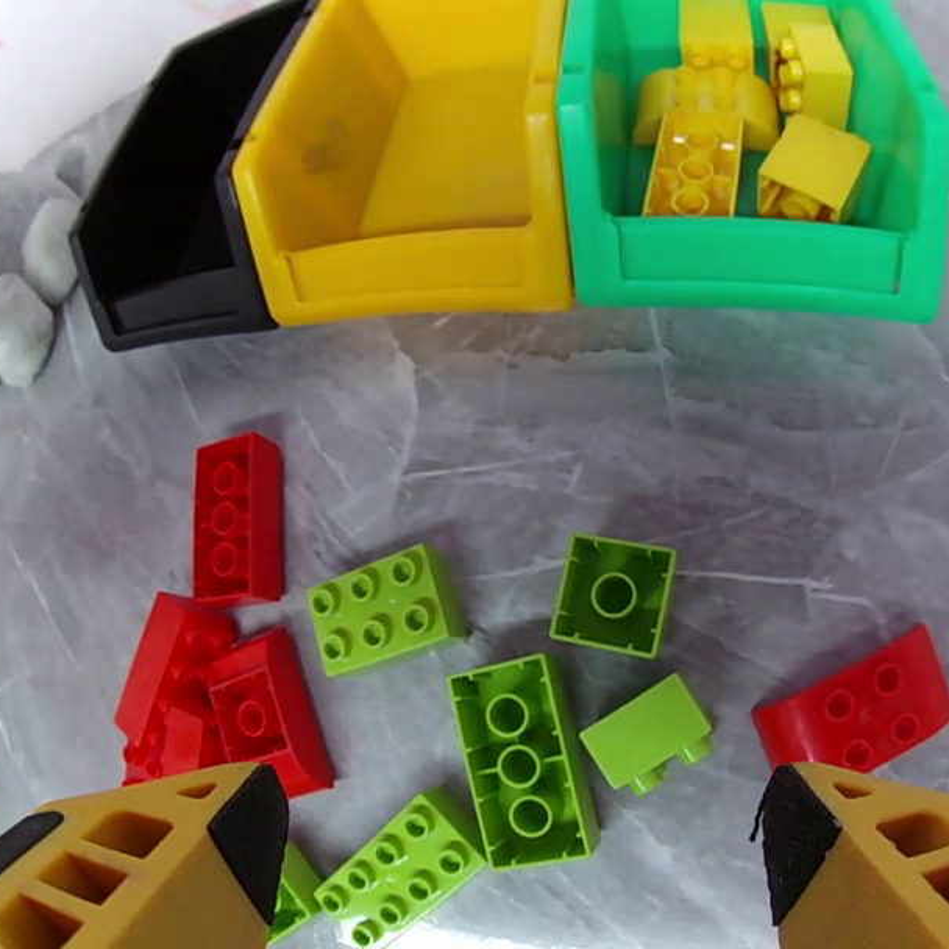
The TCP must translate sideways to align with the red studded plastic brick at (862, 717), by 95 millimetres right.
Measured at the fingertips, my distance to the black plastic bin at (147, 222) is 333 millimetres.
For the fingers to line up with the same-sized yellow plastic bin at (398, 166), the hand should shift 60 millimetres left.
The depth of the same-sized yellow plastic bin at (398, 166) is 284 millimetres.
